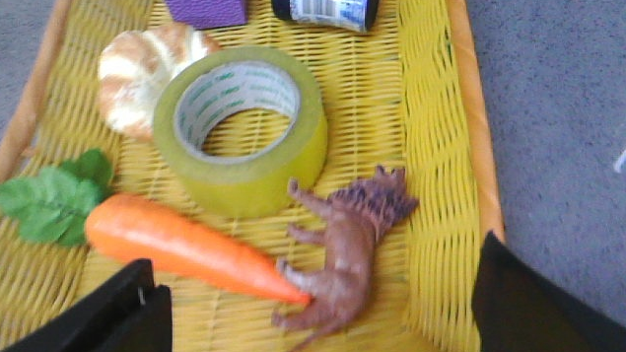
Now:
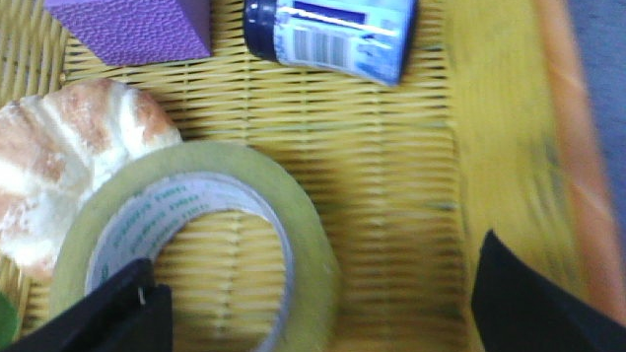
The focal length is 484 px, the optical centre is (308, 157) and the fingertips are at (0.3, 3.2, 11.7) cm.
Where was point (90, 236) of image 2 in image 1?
[176, 93]
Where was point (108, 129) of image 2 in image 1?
[185, 47]
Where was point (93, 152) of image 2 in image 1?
[174, 61]
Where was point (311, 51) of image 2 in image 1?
[312, 7]
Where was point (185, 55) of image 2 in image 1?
[229, 22]
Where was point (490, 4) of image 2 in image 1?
out of view
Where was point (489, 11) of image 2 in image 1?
out of view
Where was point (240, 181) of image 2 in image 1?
[268, 64]
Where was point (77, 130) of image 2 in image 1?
[167, 46]
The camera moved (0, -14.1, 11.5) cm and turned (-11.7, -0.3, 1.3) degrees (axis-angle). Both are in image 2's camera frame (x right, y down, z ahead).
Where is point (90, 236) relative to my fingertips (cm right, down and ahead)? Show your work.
Match in image 1: (176, 93)
Lens distortion: small
With the camera's turn undone = (176, 93) rotated by (11.7, 0.3, -1.3) degrees = (170, -8)
Parallax in y = -8 − 236 = -244 px
Pixels from centre = -8 − 157 = -165 px
Depth = (focal length × move down − pixels from centre × move ahead) / parallax = (484 × (-14.1) − (-165) × 11.5) / (-244) = (-6824.4 − (-1897.5)) / (-244) = -4926.9 / (-244) = 20.2 cm
Right of the camera = (x − centre x) × depth / focal length = (90 − 308) × 20.2 / 484 = -9.1 cm
Down from the camera = (y − centre y) × depth / focal length = (236 − 157) × 20.2 / 484 = 3.3 cm
From the fingertips = (right, down, depth) − fingertips = (-9.1, 3.3, 20.2) − (0.3, 3.2, 11.7) = (-9.4, 0.1, 8.5) cm
Would the fingertips close on that exact spot? no
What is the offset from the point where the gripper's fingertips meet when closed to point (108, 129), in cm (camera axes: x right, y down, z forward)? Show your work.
Match in image 1: (185, 47)
Lens distortion: small
With the camera's turn undone = (185, 47) rotated by (11.7, 0.3, -1.3) degrees = (175, -60)
Parallax in y = -60 − 129 = -189 px
Pixels from centre = -60 − 157 = -217 px
Depth = (focal length × move down − pixels from centre × move ahead) / parallax = (484 × (-14.1) − (-217) × 11.5) / (-189) = (-6824.4 − (-2495.5)) / (-189) = -4328.9 / (-189) = 22.9 cm
Right of the camera ≈ -9.3 cm
Down from the camera ≈ -1.3 cm
From the fingertips = (right, down, depth) − fingertips = (-9.3, -1.3, 22.9) − (0.3, 3.2, 11.7) = (-9.6, -4.5, 11.2) cm
Would the fingertips close on that exact spot? no
